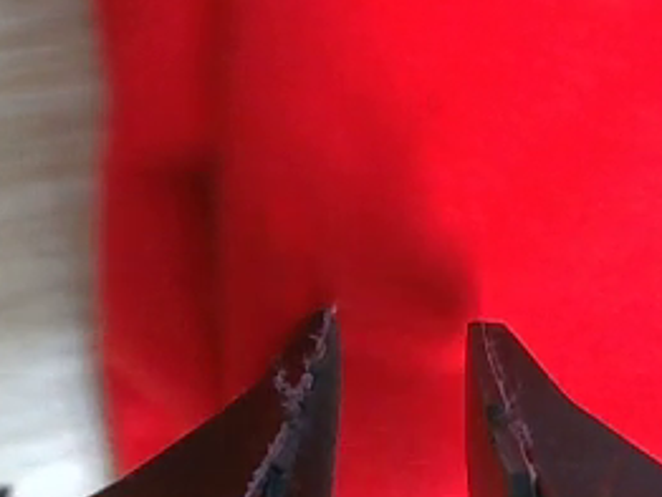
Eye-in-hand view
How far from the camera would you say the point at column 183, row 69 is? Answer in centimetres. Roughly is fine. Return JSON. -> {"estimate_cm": 14}
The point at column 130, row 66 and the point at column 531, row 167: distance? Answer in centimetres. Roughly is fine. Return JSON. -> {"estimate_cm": 7}
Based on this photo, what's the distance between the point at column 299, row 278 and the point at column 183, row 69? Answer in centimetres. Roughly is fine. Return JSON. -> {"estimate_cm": 4}
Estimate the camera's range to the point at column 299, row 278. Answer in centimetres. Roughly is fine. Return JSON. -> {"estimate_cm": 15}
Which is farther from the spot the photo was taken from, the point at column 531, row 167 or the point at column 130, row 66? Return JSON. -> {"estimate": "point at column 531, row 167"}
